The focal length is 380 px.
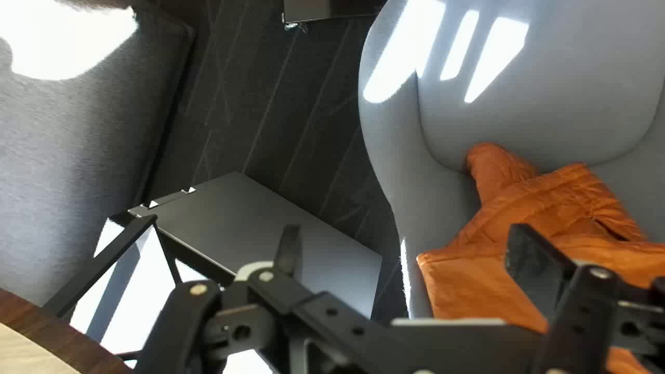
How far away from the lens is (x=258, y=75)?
1.321m

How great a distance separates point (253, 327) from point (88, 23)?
1242 mm

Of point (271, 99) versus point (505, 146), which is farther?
point (271, 99)

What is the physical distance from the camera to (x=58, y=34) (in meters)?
1.015

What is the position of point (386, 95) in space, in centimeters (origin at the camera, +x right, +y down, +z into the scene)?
(10.8, -20.1, 80.9)

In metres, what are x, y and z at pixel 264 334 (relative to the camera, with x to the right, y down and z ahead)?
(-0.022, 0.044, 0.116)

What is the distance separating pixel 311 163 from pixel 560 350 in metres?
1.270

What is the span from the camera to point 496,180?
0.704m

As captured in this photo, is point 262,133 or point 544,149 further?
point 262,133

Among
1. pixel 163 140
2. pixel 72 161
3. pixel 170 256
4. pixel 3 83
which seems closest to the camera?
pixel 170 256

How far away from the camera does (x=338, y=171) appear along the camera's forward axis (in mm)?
1316

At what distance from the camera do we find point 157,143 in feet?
4.683

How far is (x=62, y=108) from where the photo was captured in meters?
1.097

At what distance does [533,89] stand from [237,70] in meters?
0.953

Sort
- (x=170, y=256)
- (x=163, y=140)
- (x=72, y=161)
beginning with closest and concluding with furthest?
(x=170, y=256) → (x=72, y=161) → (x=163, y=140)

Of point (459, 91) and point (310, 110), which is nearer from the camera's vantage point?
point (459, 91)

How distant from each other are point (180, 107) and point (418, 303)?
1.174 m

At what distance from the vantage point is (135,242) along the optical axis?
74.0cm

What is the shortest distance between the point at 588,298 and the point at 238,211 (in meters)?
0.958

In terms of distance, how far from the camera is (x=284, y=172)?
1363 mm

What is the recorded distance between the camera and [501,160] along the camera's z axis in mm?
736

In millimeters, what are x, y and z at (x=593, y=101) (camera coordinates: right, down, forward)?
(523, -180, 775)

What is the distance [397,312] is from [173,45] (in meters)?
1.197
